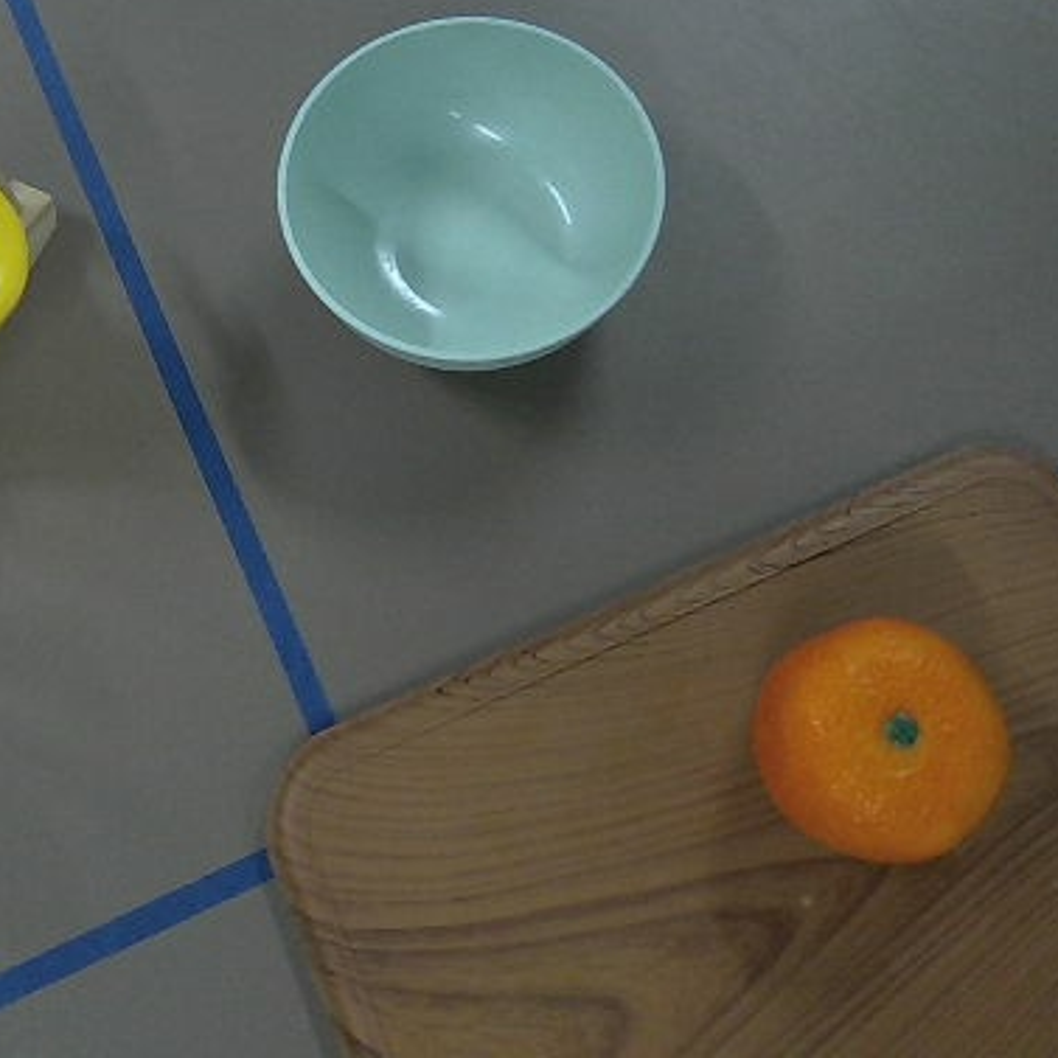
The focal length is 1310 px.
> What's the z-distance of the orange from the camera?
14.7 in.
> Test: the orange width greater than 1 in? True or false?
True.
